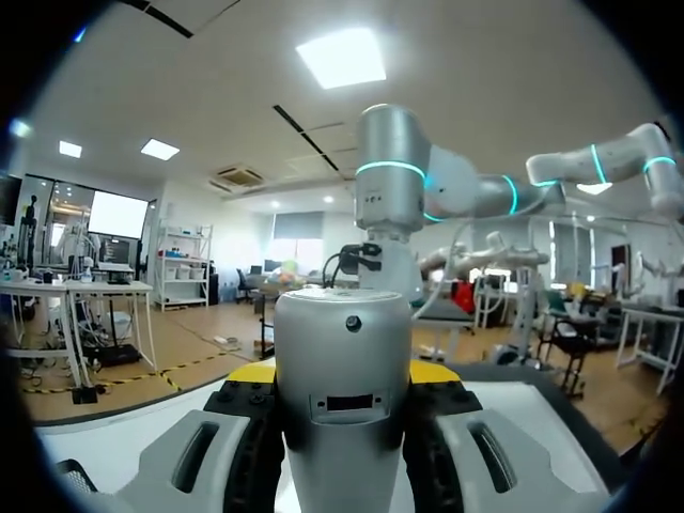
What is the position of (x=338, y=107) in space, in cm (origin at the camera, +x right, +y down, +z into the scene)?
(-9.2, -162.4, 194.6)

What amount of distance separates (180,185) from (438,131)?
15.875 feet

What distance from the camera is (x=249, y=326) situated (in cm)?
325.7

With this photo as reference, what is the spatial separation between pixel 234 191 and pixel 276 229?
1.390m

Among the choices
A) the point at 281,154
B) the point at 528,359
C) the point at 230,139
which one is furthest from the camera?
the point at 281,154

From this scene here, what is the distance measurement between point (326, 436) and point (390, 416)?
0.024 m

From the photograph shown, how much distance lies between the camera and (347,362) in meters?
0.065

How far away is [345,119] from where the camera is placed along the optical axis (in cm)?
215.9

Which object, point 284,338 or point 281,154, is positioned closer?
point 284,338

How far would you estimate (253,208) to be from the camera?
5257 mm

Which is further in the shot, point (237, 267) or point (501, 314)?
point (237, 267)

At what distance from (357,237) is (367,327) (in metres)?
4.702

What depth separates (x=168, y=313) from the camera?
2.934 m

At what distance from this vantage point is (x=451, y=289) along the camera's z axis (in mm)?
3798

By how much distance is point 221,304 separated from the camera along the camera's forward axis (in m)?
4.545

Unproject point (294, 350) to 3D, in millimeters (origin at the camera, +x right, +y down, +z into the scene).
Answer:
(-17, 29, 70)

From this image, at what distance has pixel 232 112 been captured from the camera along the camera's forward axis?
1.883 m

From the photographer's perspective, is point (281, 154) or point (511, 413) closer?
point (511, 413)

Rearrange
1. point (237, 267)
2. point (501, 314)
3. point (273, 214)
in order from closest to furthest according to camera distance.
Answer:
point (501, 314) → point (237, 267) → point (273, 214)

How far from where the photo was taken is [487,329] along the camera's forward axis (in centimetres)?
353.6

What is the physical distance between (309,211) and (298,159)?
1986 mm

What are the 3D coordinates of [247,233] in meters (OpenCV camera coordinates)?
(-2.505, -0.761, 5.279)

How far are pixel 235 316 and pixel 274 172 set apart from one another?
8.795 ft
